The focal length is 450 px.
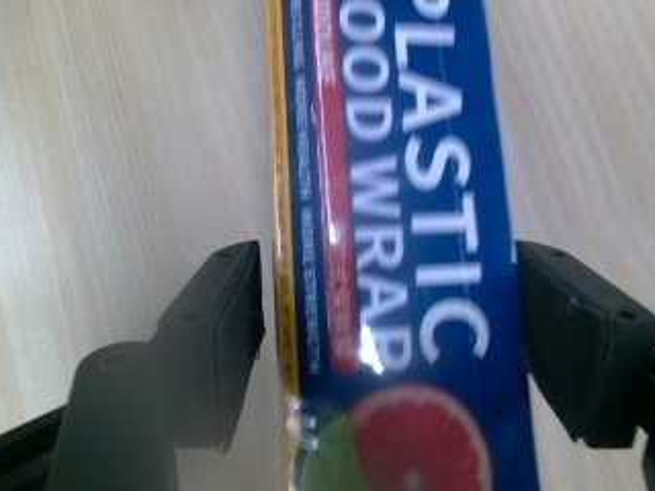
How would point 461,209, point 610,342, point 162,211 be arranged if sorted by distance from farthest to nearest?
point 162,211 > point 461,209 > point 610,342

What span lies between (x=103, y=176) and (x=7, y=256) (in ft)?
0.13

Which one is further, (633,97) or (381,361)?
(633,97)

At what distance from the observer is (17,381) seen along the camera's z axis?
13.8 cm

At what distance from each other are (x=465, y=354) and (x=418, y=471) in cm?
2.3

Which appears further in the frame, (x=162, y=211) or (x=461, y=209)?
(x=162, y=211)

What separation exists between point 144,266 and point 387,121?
97 mm

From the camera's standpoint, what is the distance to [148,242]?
0.14 m

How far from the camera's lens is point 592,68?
0.479 feet

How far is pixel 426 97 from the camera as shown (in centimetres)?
8.1

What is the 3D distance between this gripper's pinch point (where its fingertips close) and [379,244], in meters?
0.04

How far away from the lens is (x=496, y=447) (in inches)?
3.26

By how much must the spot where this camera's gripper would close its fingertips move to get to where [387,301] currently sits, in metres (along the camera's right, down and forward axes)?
(-0.003, 0.003, -0.035)

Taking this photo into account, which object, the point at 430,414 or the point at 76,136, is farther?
the point at 76,136

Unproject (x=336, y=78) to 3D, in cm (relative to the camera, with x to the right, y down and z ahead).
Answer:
(0.2, -3.0, 7.9)

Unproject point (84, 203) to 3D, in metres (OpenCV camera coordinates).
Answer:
(-0.077, -0.013, 0.145)

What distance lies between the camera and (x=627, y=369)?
0.07 metres

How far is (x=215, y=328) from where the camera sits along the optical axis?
67 mm

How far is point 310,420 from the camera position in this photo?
82mm

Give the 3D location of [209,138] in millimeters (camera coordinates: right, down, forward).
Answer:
(-38, -35, 146)

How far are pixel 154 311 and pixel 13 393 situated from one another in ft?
0.16

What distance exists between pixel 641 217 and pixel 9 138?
20.7 cm

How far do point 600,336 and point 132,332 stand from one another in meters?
0.13

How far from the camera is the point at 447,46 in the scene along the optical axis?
7.9cm

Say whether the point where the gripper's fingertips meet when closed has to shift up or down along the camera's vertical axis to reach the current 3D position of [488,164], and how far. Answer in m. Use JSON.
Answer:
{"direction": "up", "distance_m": 0.023}

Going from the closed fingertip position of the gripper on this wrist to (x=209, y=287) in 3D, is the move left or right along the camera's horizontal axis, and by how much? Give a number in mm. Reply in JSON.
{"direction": "left", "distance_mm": 34}

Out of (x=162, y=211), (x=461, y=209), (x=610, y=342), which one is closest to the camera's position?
(x=610, y=342)
